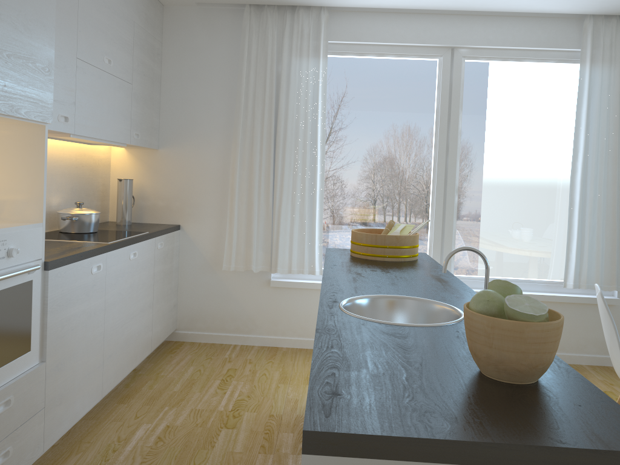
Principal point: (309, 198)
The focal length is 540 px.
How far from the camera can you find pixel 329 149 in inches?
172

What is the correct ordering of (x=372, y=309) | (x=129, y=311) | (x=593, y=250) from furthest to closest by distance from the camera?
(x=593, y=250) > (x=129, y=311) > (x=372, y=309)

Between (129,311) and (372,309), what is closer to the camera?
(372,309)

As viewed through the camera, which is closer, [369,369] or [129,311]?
[369,369]

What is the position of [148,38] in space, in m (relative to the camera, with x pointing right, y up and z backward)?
(-1.20, 1.19, -3.98)

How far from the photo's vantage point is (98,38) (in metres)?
3.17

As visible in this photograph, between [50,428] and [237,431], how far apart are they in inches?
36.3

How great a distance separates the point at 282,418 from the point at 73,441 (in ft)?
3.57

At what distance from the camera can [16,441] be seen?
2158 mm

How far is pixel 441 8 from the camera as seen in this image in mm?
4060

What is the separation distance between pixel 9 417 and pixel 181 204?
2379 millimetres

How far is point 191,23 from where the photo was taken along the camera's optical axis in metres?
4.29

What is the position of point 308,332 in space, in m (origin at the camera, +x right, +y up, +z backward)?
(-0.01, -1.08, -4.32)

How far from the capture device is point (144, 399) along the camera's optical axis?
3215mm

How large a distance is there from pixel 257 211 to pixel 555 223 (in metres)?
2.38

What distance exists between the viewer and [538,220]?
14.1ft

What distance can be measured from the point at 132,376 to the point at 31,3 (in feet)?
7.97

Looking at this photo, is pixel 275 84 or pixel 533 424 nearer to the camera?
pixel 533 424

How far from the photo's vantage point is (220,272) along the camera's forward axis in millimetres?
4341

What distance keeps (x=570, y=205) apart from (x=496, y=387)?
3.51 metres

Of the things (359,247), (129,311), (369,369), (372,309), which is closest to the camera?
(369,369)

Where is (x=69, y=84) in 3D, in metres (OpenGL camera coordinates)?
(-1.28, 0.61, -2.86)

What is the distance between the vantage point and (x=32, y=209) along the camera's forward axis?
2322mm
